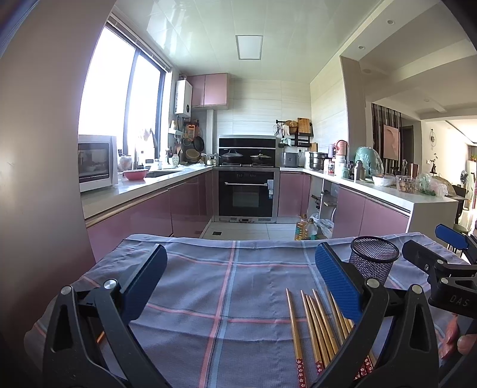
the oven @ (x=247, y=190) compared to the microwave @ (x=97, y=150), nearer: the microwave
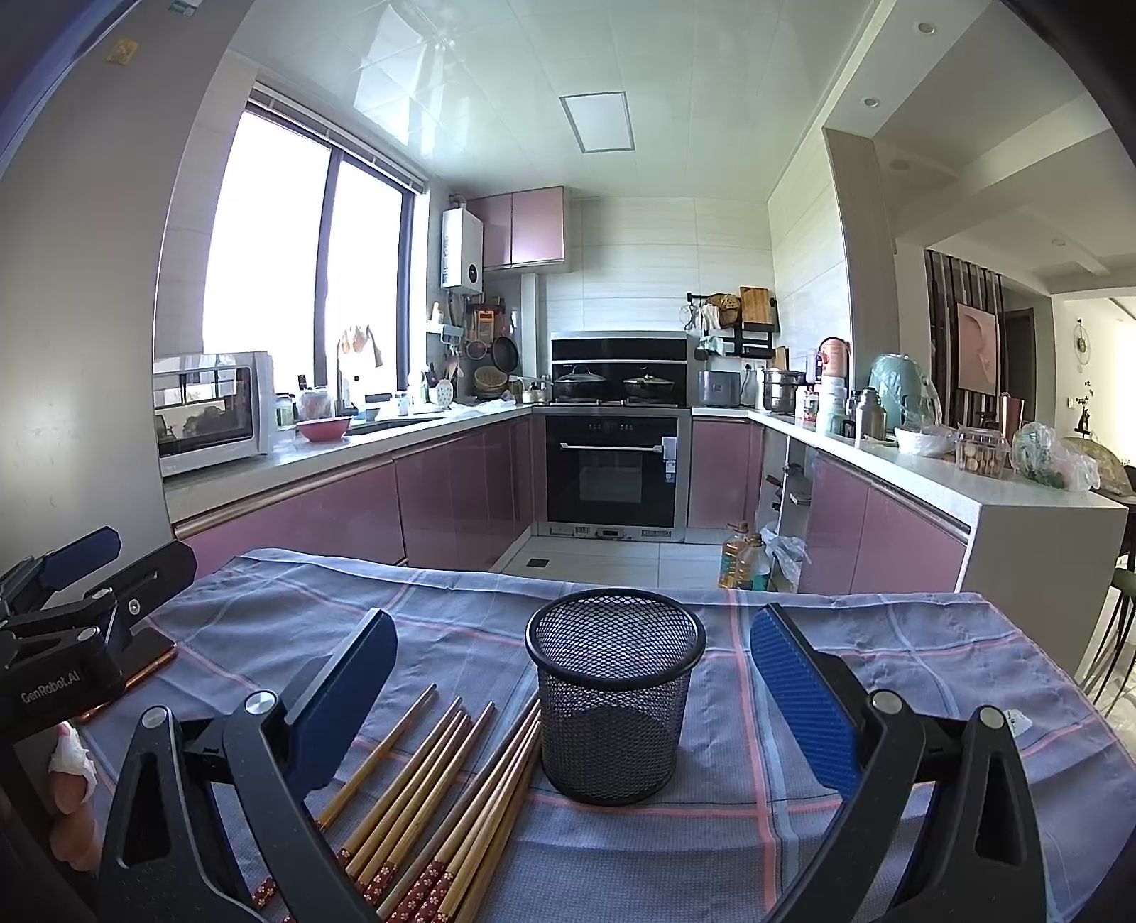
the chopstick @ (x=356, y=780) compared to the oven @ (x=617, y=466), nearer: the chopstick
